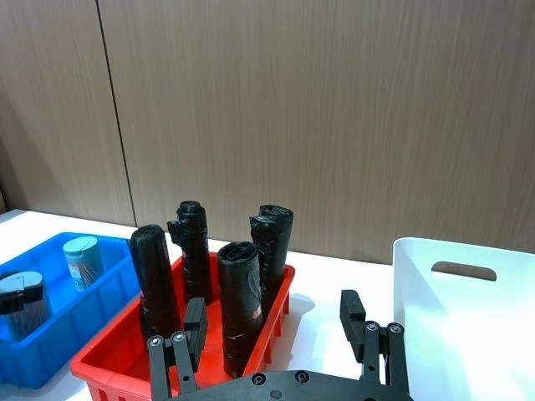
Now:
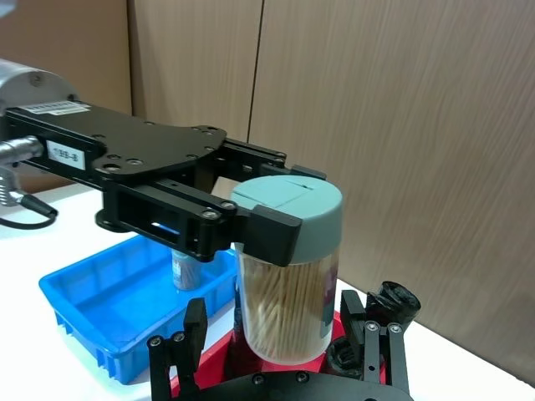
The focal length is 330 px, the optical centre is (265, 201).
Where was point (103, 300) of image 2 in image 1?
out of view
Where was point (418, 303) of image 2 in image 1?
[291, 212]
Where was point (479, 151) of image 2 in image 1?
[309, 93]
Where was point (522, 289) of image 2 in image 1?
[373, 192]
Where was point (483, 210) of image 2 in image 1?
[327, 139]
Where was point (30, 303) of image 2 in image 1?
out of view
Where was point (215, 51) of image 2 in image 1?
[65, 65]
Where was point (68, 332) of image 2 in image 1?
out of view
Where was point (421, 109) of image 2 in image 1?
[258, 72]
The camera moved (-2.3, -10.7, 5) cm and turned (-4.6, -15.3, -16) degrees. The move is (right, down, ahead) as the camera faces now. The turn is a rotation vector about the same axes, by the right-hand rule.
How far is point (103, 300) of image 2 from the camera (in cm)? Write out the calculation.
In image 1: out of view, so can't triangulate
Depth ~ 50.1 cm
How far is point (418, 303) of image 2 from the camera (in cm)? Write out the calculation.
In image 1: (291, 212)
Lens distortion: small
Without the rotation = (291, 212) rotated by (4.6, 15.3, 16) degrees = (382, 205)
Parallax in y = 205 - 303 = -98 px
Pixels from centre = 205 - 201 = 4 px
Depth = (focal length * move down - pixels from centre * move ahead) / parallax = (330 * (-10.7) - 4 * 5) / (-98) = (-3531 - 20) / (-98) = -3551 / (-98) = 36.2 cm
